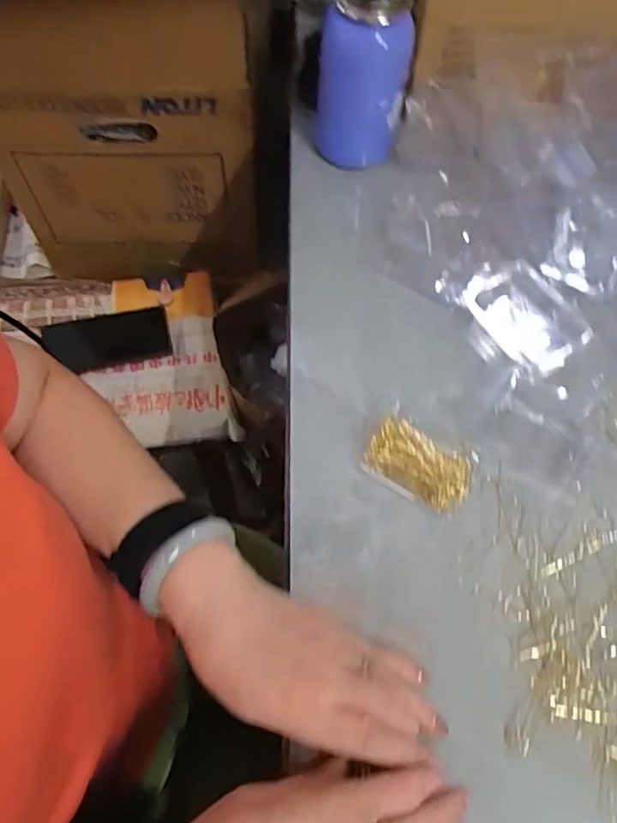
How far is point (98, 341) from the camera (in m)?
0.736
